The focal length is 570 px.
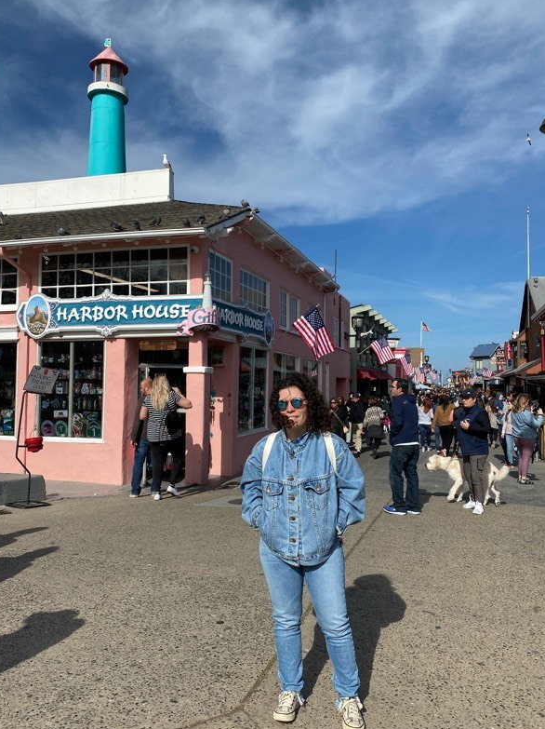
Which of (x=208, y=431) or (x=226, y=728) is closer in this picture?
(x=226, y=728)

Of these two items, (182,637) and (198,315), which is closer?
(182,637)

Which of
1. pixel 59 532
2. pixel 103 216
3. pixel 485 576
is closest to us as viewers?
pixel 485 576

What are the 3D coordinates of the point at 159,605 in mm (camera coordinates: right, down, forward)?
(-833, 1776, 4239)

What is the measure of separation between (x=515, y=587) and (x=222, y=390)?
7.46 m

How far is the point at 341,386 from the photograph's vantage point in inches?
914

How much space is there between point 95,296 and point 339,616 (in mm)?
9203

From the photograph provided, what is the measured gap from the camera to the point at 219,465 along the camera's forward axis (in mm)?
11261

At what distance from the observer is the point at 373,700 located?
2.98 meters

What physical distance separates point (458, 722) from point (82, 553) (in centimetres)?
399

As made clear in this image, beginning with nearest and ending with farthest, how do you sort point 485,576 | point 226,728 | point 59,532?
point 226,728
point 485,576
point 59,532

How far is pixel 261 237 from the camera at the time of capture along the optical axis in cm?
1337

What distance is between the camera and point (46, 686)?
10.2ft

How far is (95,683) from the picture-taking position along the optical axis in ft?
10.3

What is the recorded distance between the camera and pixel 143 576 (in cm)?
490

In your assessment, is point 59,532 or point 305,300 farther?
point 305,300

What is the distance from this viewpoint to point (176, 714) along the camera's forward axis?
2843mm

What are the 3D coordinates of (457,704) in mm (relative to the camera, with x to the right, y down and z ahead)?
(950, 1747, 2947)

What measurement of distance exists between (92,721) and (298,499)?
58.0 inches

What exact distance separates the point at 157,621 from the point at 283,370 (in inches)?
448

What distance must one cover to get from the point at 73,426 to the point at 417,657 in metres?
8.82

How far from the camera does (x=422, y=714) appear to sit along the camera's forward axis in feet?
9.37

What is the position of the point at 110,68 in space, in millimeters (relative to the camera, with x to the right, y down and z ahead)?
(-4813, -8774, 17048)
